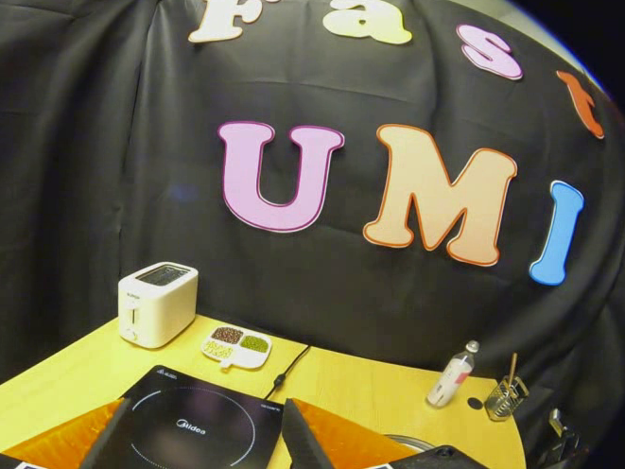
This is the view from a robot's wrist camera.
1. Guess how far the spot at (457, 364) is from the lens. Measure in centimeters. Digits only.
53.0
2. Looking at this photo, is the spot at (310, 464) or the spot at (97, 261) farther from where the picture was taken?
spot at (97, 261)
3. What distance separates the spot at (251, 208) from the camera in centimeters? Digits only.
70.3
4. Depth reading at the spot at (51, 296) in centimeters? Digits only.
53.4
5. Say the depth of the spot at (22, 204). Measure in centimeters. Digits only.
42.7
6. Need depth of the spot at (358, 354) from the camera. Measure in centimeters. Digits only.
71.9
